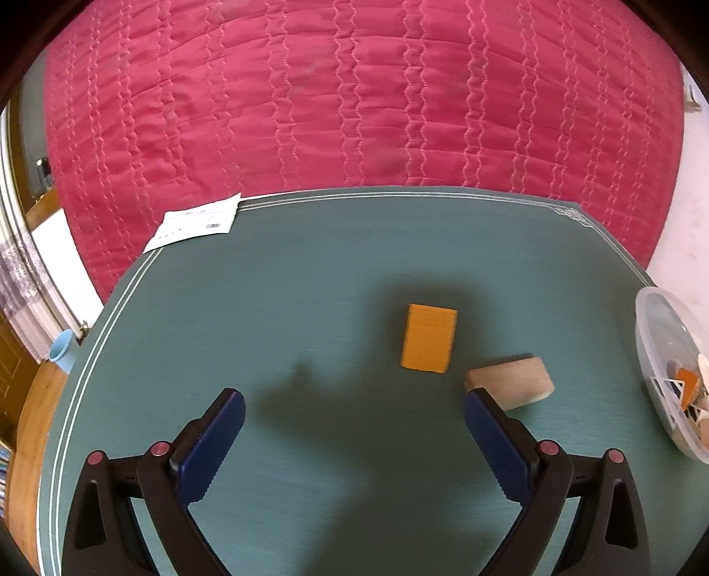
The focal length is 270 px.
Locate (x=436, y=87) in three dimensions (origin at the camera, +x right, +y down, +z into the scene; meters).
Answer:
(0.123, -0.340, 0.298)

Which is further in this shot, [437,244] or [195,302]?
[437,244]

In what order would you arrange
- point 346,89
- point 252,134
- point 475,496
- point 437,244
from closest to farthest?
1. point 475,496
2. point 437,244
3. point 346,89
4. point 252,134

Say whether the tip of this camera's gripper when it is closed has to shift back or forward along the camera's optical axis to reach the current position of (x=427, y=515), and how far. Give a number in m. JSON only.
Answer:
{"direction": "back", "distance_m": 0.022}

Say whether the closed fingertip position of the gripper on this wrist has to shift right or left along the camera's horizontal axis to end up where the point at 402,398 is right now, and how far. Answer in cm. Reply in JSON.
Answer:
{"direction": "right", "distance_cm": 2.9}

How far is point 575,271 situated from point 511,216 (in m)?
0.130

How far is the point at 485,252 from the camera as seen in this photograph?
10.49 inches

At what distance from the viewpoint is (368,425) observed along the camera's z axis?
0.149m

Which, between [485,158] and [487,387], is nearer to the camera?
[487,387]

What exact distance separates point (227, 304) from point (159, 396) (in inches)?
4.01

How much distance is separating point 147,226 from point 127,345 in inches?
14.38

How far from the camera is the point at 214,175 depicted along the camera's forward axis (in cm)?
37.4

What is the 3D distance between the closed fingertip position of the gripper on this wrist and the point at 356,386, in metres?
0.039

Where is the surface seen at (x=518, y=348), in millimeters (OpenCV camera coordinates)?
(123, 29, 180)

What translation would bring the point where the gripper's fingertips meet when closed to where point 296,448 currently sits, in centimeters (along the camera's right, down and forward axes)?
(-3.4, 4.4, 0.9)

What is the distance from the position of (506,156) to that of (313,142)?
1.079 ft

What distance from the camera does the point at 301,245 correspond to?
0.924ft

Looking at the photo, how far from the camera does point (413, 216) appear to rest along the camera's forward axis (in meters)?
0.322

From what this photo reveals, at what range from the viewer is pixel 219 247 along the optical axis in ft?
0.965

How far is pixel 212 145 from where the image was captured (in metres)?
0.339

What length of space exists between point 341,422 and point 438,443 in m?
0.058

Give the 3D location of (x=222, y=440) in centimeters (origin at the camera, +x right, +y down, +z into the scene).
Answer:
(-4.8, 4.7, 8.2)

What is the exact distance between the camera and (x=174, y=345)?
0.192 m

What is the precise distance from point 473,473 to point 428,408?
0.162 ft

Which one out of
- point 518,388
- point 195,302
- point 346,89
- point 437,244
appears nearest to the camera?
point 518,388

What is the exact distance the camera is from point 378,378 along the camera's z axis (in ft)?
0.562

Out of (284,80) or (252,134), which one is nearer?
(284,80)
